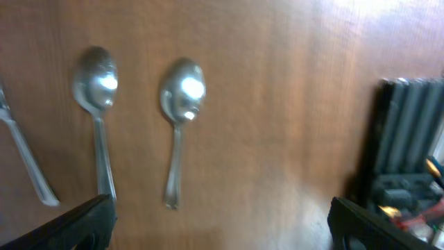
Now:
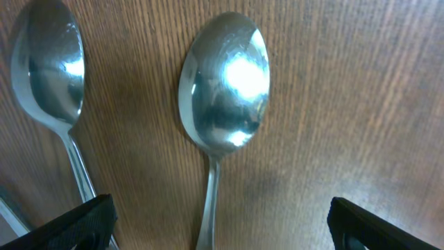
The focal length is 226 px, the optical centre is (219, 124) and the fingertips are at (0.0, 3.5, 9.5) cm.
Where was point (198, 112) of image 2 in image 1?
[169, 103]
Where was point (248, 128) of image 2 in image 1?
[194, 110]
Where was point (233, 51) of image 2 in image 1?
[186, 75]
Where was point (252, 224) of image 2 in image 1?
[201, 169]
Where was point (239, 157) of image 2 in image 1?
[191, 127]
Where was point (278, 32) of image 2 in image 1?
[208, 67]
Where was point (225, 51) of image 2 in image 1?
[183, 75]
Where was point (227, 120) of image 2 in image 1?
[184, 105]
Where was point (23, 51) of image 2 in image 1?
[84, 72]
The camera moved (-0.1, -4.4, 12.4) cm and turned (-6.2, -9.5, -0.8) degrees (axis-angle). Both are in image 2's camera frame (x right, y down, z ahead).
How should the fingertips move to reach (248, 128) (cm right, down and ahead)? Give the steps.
In image 1: (194, 110)
Lens distortion: small
Corrected for the turn = (194, 110) rotated by (6.2, 9.5, 0.8) degrees = (232, 85)
Disparity in y = 85 - 128 = -43 px
Pixels from centre = 85 - 124 = -39 px
Depth = (focal length * move down - pixels from centre * move ahead) / disparity = (226 * (-4.4) - (-39) * 12.4) / (-43) = (-994.4 - (-483.6)) / (-43) = -510.8 / (-43) = 11.9 cm
Right of the camera = (x - centre x) * depth / focal length = (248 - 219) * 11.9 / 226 = 1.5 cm
Down from the camera = (y - centre y) * depth / focal length = (128 - 124) * 11.9 / 226 = 0.2 cm
From the fingertips = (right, down, depth) - fingertips = (1.5, 0.2, 11.9) - (0.0, 3.5, 9.5) = (1.5, -3.3, 2.4) cm
If I closed now, would that point be between the fingertips? no
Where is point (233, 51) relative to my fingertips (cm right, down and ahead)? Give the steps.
In image 1: (186, 75)
Lens distortion: small
Corrected for the turn = (186, 75) rotated by (6.2, 9.5, 0.8) degrees = (224, 49)
Disparity in x = 224 - 233 = -9 px, too small to triangulate
Estimated depth ≈ 10.1 cm
Right of the camera = (x - centre x) * depth / focal length = (233 - 219) * 10.1 / 226 = 0.6 cm
Down from the camera = (y - centre y) * depth / focal length = (51 - 124) * 10.1 / 226 = -3.3 cm
From the fingertips = (right, down, depth) - fingertips = (0.6, -3.3, 10.1) - (0.0, 3.5, 9.5) = (0.6, -6.8, 0.6) cm
If I closed now, would that point be between the fingertips? no
